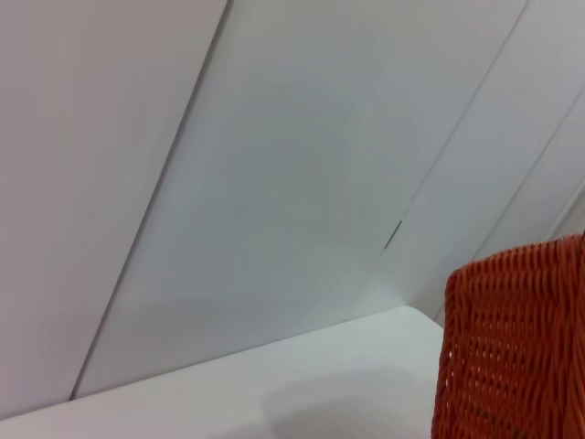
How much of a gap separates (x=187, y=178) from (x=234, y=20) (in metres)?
0.109

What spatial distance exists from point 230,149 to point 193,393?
229mm

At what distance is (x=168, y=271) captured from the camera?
0.426 meters

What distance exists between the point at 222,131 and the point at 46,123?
123mm

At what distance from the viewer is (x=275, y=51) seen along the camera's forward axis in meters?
0.379

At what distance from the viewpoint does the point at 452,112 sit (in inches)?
25.41

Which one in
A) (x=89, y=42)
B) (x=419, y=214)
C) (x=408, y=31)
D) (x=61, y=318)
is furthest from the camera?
(x=419, y=214)

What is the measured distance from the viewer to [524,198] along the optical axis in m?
1.166

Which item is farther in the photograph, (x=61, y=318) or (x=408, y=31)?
(x=408, y=31)

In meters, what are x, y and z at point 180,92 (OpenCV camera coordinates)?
(-0.065, -0.079, 0.343)

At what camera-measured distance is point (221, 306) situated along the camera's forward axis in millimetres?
511

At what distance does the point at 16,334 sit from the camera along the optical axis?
355mm

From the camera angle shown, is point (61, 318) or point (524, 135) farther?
point (524, 135)

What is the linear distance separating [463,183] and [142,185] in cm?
57.7

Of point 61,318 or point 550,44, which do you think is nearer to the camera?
point 61,318

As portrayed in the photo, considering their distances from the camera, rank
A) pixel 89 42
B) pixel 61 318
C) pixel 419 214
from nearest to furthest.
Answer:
pixel 89 42 < pixel 61 318 < pixel 419 214

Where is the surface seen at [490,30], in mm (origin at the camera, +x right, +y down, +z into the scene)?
(217, -204, 597)

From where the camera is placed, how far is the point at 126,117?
1.069 feet

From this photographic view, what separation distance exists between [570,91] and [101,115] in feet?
2.938

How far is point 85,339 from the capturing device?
40.3 cm

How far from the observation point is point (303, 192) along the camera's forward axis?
0.504 meters

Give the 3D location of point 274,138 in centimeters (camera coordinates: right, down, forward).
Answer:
(-0.9, -6.5, 42.9)

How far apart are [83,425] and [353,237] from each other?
13.56 inches
